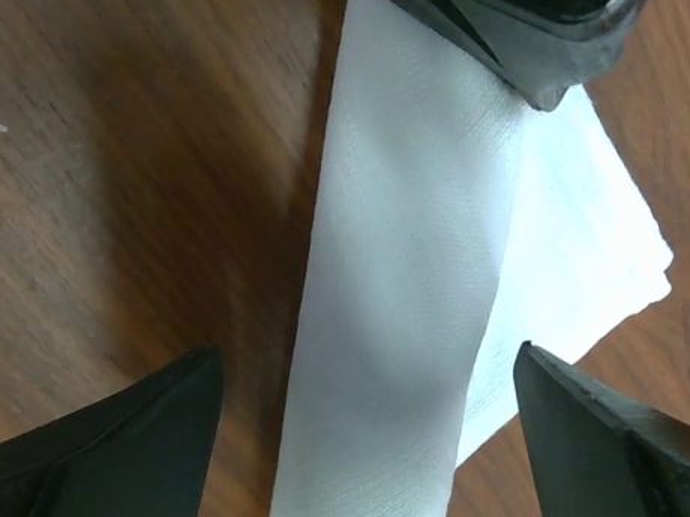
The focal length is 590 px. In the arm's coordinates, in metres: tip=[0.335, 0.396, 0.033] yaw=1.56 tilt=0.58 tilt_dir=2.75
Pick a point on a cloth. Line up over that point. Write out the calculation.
Cloth: at (485, 224)
Spot straight below the gripper: (356, 338)
Error right in the image ≈ 0.035 m
Error up in the image ≈ 0.030 m
Image right, in the arm's axes = (cos(yaw), sin(yaw)) = (cos(1.56), sin(1.56)) = (0.011, 1.000)
Image up, in the arm's axes = (-sin(yaw), cos(yaw)) = (-1.000, 0.011)
Move = error right × image right + error up × image up = 0.035 × (0.011, 1.000) + 0.030 × (-1.000, 0.011) = (-0.030, 0.035) m
Target = tip + move = (0.335, 0.396) + (-0.030, 0.035) = (0.305, 0.431) m
Length of the move = √((-0.030)² + 0.035²) = 0.046 m
Already lined up (within 0.02 m)? 0.046 ≥ 0.02, so no
